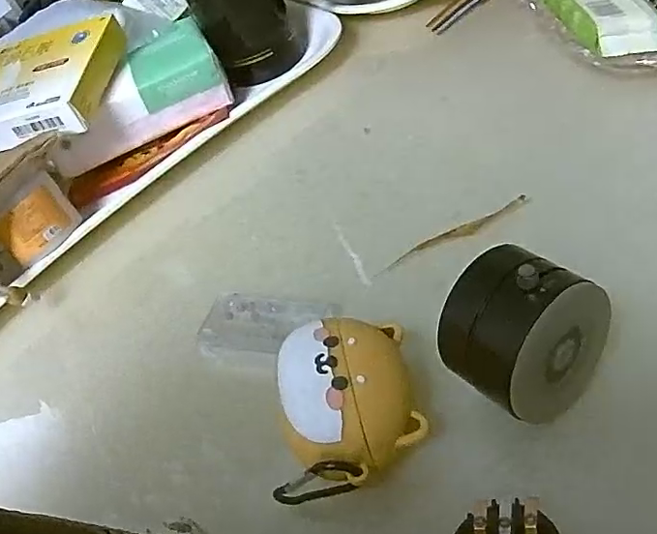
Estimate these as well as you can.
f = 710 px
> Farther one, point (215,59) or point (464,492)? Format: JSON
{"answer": "point (215,59)"}
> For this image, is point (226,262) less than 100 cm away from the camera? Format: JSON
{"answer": true}
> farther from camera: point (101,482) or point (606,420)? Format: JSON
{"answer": "point (101,482)"}
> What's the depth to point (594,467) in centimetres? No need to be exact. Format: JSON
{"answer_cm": 25}
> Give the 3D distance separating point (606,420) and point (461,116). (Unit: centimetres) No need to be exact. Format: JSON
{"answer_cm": 22}
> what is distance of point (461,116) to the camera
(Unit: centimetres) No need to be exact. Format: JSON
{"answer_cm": 42}
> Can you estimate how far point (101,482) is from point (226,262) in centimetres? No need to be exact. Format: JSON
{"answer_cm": 14}
